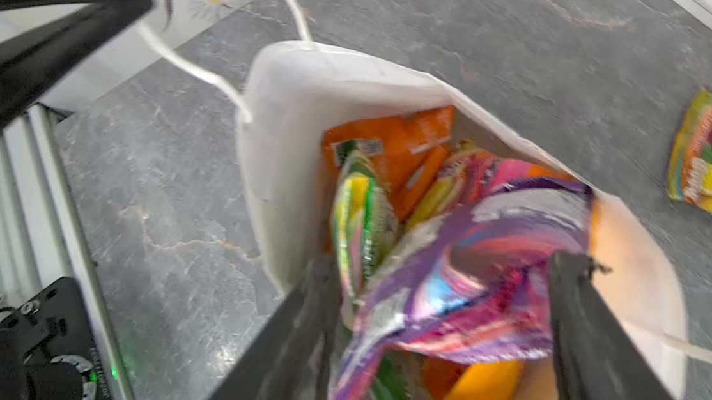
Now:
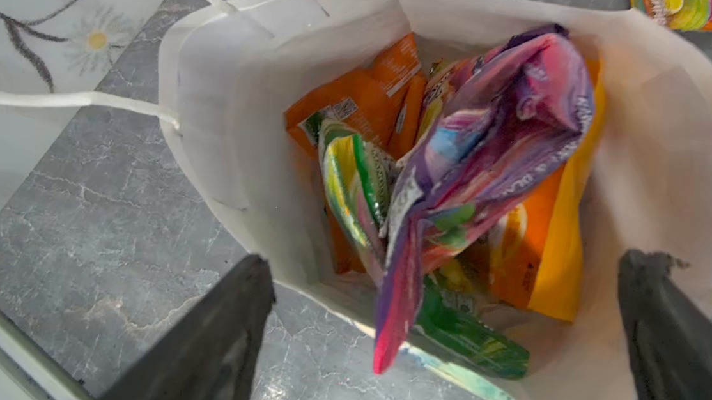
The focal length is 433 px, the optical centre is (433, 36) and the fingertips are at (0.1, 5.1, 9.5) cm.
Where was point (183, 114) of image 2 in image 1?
[255, 113]
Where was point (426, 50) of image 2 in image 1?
[459, 125]
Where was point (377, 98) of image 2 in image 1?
[402, 150]
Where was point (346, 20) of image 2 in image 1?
[397, 83]
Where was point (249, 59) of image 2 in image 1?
[314, 82]
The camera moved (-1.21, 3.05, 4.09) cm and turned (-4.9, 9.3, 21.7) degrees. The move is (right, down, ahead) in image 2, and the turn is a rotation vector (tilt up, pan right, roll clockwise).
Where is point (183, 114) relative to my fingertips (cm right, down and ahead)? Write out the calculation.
Match in image 1: (255, 113)
Lens distortion: small
Without the rotation = (255, 113) rotated by (4.9, -9.3, -21.7) degrees = (210, 158)
Parallax in y = 158 - 114 = 44 px
Pixels from centre = 158 - 36 = 122 px
Depth = (focal length · move down - pixels from centre · move ahead) / parallax = (433 · 3.05 - 122 · 4.09) / 44 = (1320.65 - 498.98) / 44 = 821.67 / 44 = 18.7 cm
Right of the camera ≈ -10.9 cm
Down from the camera ≈ 3.2 cm
From the fingertips = (right, down, depth) - fingertips = (-10.9, 3.2, 18.7) - (0.1, 5.1, 9.5) = (-11.0, -1.9, 9.2) cm
Would the fingertips close on that exact spot? no
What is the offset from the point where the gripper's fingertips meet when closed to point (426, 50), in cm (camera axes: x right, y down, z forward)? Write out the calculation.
Match in image 1: (459, 125)
Lens distortion: small, but non-square pixels can throw off triangulation
Depth ≈ 36.1 cm
Right of the camera ≈ -0.6 cm
Down from the camera ≈ 1.0 cm
From the fingertips = (right, down, depth) - fingertips = (-0.6, 1.0, 36.1) - (0.1, 5.1, 9.5) = (-0.7, -4.1, 26.6) cm
Would the fingertips close on that exact spot? no
